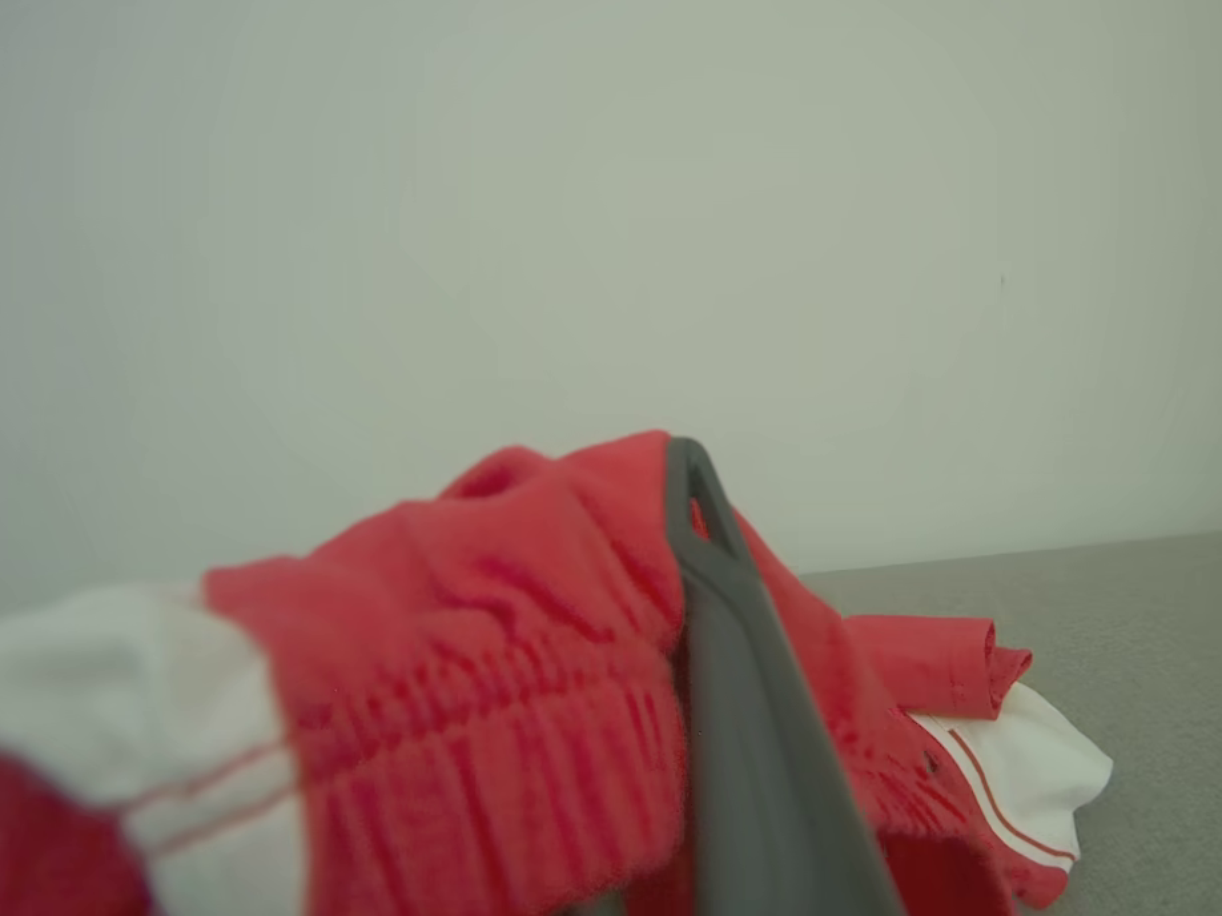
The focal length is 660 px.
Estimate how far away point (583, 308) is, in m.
0.556
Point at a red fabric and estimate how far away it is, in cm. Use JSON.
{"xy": [951, 673], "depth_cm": 31.5}
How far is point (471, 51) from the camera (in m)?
0.490
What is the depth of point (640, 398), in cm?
58.4
